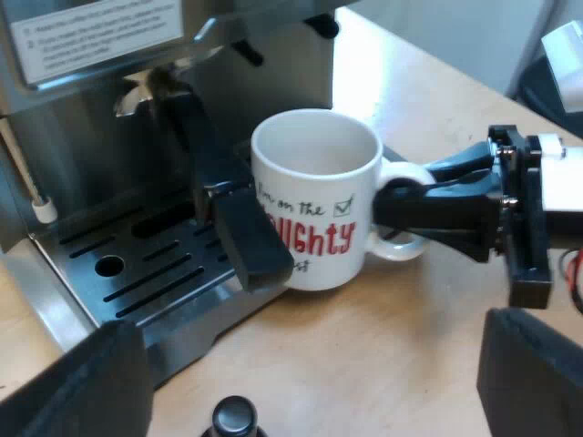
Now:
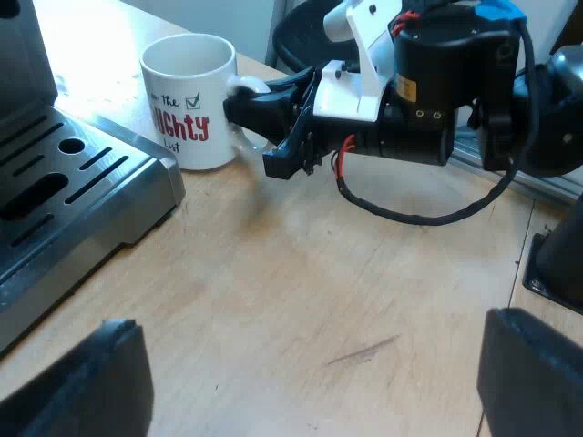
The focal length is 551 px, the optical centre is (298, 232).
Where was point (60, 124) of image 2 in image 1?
hidden
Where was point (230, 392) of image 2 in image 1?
[438, 400]
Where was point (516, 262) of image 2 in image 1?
out of view
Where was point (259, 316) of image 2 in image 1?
[475, 338]
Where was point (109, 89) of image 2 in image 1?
[367, 108]
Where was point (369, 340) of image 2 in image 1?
out of view
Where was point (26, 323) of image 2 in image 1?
[281, 289]
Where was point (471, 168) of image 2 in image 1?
out of view
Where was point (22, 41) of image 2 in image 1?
[318, 58]
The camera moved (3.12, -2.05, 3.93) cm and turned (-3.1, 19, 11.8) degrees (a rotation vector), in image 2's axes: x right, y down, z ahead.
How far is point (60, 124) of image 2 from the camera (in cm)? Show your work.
In image 1: hidden, so can't triangulate
Estimated depth ≈ 44.3 cm
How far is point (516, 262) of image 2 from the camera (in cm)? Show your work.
In image 1: out of view, so can't triangulate
Estimated depth ≈ 52.0 cm
